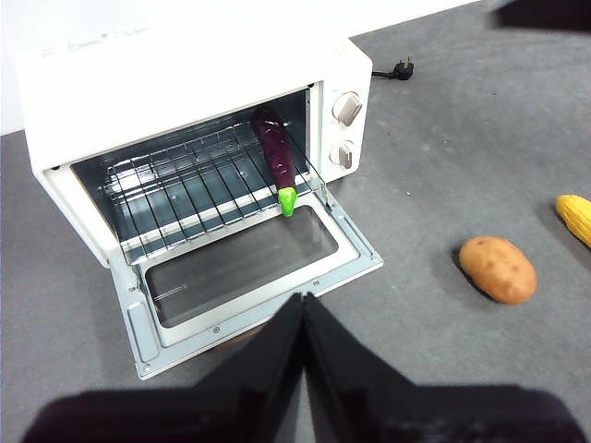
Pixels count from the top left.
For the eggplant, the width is one inch.
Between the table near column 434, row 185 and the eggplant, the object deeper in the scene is the table.
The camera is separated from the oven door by twenty-two inches.
